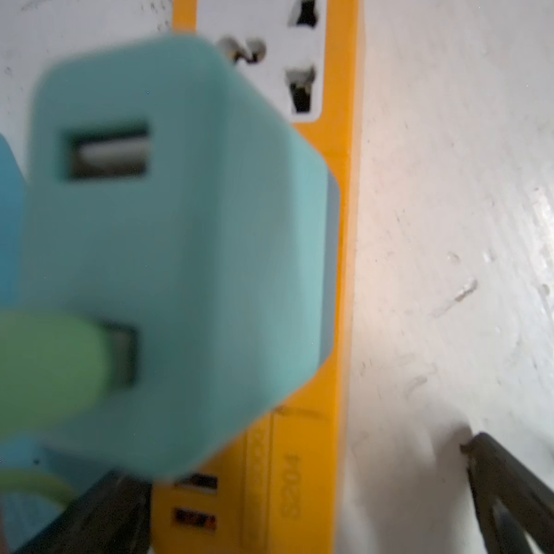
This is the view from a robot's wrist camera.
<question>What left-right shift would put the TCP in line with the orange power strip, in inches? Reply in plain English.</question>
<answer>0.5 inches to the left or so.</answer>
